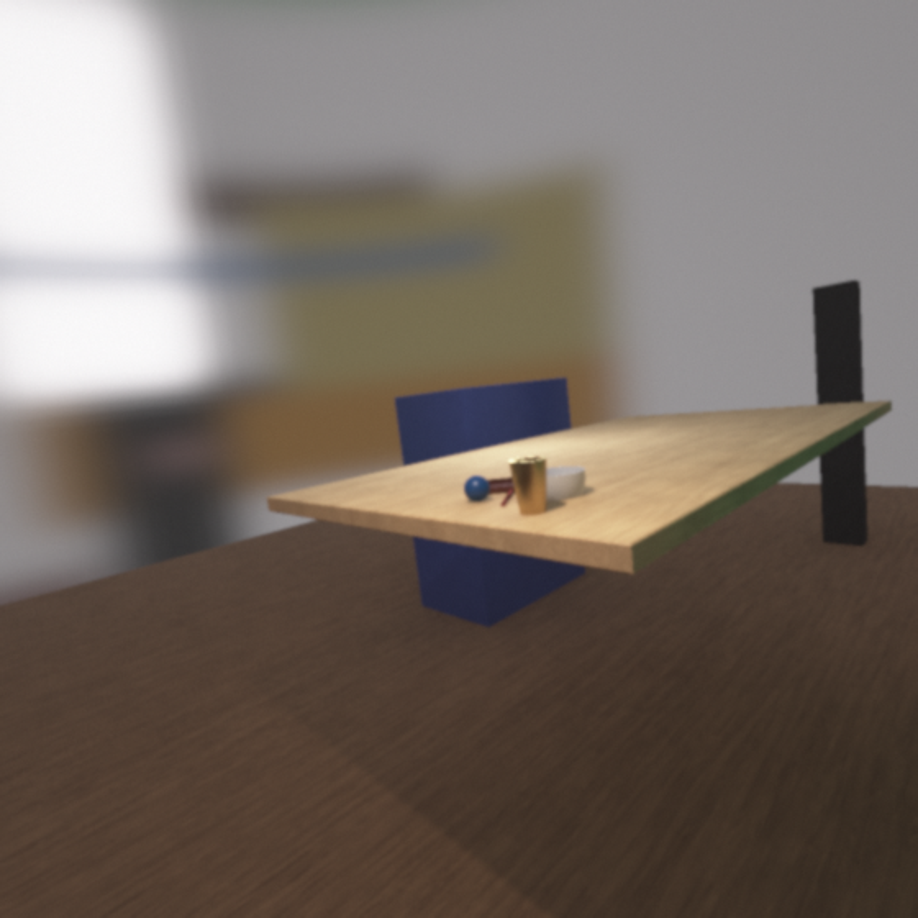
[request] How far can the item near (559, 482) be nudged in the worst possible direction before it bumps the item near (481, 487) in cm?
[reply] ~6 cm
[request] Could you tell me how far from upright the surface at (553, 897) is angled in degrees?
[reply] ~90°
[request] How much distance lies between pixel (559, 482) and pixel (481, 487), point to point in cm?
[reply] ~11 cm
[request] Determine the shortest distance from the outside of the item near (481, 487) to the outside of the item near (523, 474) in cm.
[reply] ~9 cm
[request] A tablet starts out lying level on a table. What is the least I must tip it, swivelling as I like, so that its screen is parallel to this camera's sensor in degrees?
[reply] ~83°
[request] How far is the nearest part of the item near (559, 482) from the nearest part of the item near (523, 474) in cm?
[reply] ~4 cm
